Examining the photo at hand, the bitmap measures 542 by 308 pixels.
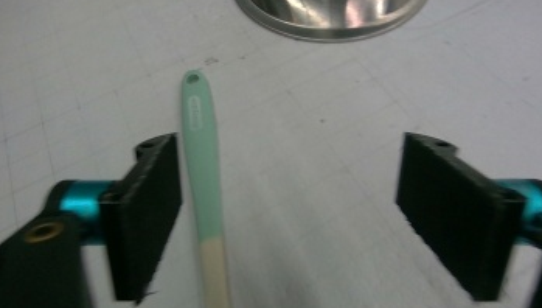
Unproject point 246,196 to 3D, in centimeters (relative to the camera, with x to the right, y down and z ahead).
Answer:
(-1.3, 2.2, 17.4)

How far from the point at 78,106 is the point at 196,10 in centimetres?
10.7

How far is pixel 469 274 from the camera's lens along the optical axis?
0.075 metres

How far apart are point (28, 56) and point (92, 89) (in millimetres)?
65

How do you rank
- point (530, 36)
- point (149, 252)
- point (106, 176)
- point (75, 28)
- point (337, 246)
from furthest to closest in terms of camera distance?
point (75, 28) > point (530, 36) > point (106, 176) > point (337, 246) > point (149, 252)

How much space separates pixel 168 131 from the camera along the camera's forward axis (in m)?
0.195

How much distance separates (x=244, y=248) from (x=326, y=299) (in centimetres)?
4.3

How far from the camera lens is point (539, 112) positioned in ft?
0.615

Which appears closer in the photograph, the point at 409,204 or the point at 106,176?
the point at 409,204

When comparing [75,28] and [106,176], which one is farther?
[75,28]

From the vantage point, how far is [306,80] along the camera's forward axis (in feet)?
0.676

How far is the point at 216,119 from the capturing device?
0.646 feet

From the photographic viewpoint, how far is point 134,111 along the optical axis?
0.203m

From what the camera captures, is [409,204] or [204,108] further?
[204,108]

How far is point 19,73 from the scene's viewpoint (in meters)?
0.222

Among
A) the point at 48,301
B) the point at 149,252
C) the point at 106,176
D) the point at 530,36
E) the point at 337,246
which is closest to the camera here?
the point at 48,301

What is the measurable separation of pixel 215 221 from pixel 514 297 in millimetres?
134

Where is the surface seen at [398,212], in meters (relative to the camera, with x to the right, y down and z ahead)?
(0.061, 0.028, 0.166)

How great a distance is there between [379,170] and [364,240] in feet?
0.123

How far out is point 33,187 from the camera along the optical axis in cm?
18.2

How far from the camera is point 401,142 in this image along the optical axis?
0.602ft

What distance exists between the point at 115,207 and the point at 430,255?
14.1 centimetres

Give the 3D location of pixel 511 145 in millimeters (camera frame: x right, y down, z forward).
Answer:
(124, -5, 179)
